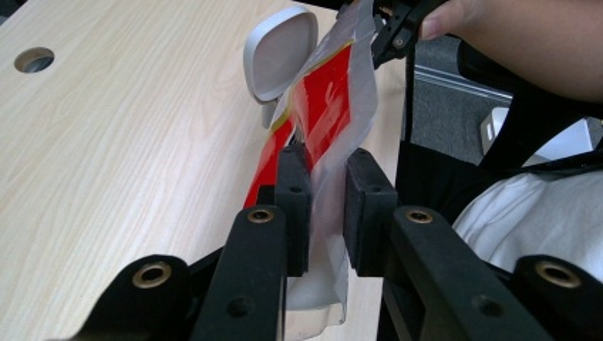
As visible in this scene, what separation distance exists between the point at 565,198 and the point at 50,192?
0.559 meters

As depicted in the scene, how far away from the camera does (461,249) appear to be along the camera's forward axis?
6.4cm

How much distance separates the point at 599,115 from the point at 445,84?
97.4 cm

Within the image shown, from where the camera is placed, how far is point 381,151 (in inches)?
15.74

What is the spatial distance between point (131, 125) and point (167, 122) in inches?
1.70

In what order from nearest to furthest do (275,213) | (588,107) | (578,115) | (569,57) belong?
(275,213) → (569,57) → (588,107) → (578,115)

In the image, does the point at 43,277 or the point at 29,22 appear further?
the point at 29,22

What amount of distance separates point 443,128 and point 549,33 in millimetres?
906

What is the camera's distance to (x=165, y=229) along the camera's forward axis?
13.09 inches

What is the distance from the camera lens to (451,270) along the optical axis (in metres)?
0.059

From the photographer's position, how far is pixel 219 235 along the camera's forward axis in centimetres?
33.4

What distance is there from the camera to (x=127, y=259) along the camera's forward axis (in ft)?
1.035

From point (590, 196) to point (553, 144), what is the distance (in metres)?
0.931

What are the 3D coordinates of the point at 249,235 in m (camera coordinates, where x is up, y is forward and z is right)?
(-0.015, 0.070, -0.012)

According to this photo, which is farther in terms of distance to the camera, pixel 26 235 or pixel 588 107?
pixel 588 107

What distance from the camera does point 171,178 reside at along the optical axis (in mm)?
359

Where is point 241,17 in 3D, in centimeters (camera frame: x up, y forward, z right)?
(24.7, 49.5, -9.7)

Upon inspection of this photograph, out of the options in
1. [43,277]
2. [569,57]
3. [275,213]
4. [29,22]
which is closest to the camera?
[275,213]

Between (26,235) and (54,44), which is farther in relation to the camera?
(54,44)

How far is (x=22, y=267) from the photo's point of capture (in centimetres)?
30.4

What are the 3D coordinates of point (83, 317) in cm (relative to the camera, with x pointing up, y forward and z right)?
(-13.9, 28.9, -20.6)

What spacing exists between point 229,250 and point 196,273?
0.034ft

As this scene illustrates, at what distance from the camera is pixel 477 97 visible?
127.1 centimetres
